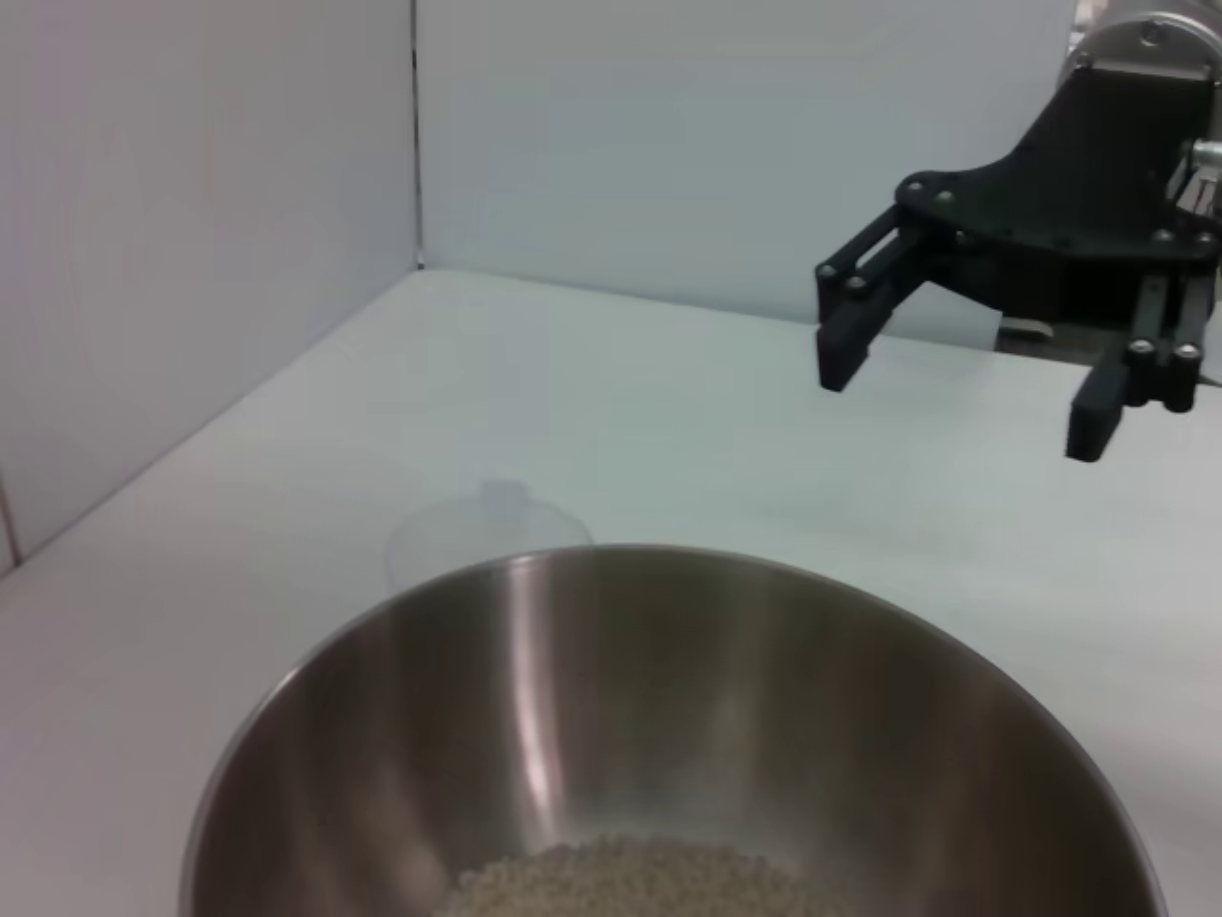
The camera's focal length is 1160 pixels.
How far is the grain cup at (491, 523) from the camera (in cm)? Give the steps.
Real span ≈ 8.4 cm
Edges: (383, 551), (555, 507)
Span in the image = √((555 - 383)² + (551 - 507)²) = 178 px
Depth = focal length · real span / span in the image = 1160 · 8.4 / 178 = 54.7 cm
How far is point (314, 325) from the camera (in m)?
0.692
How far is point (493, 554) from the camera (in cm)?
51.6
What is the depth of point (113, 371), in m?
0.526
